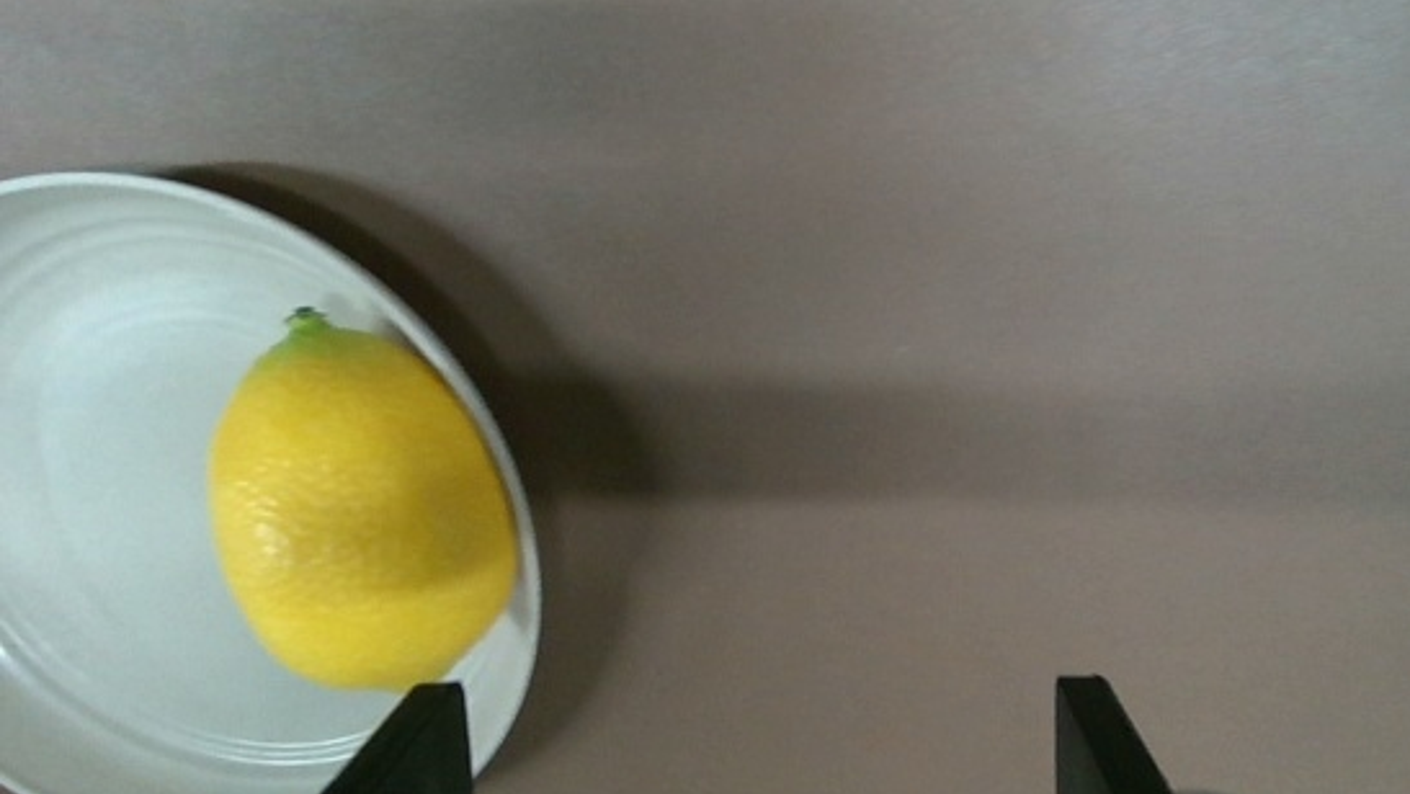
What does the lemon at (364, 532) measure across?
8.0 cm
